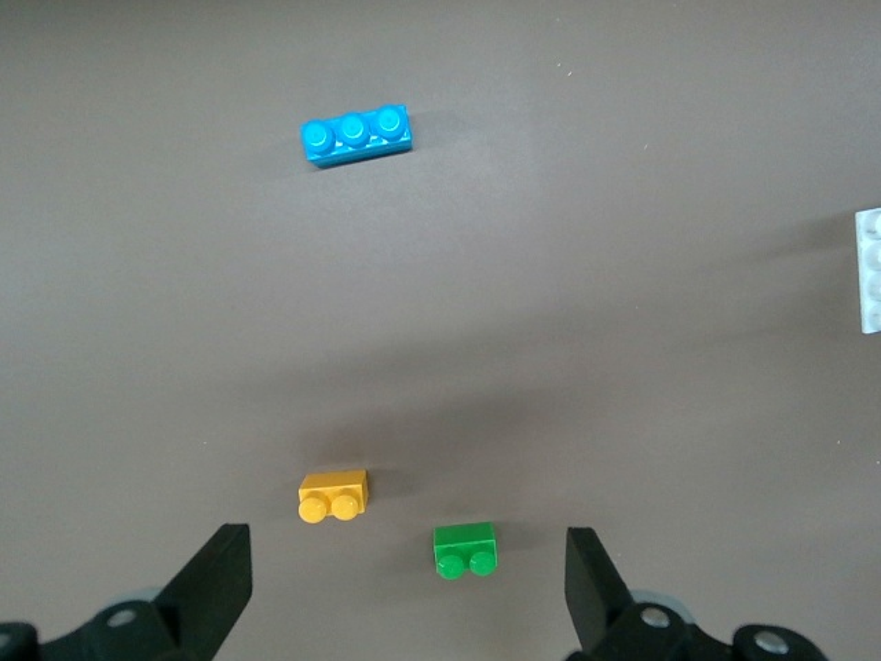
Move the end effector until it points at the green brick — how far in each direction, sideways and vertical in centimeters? Slide 2.8 centimeters right and 18.5 centimeters down.
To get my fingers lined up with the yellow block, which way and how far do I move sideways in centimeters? Close to 9.5 centimeters left.
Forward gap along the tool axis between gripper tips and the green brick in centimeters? 36.2 centimeters ahead.
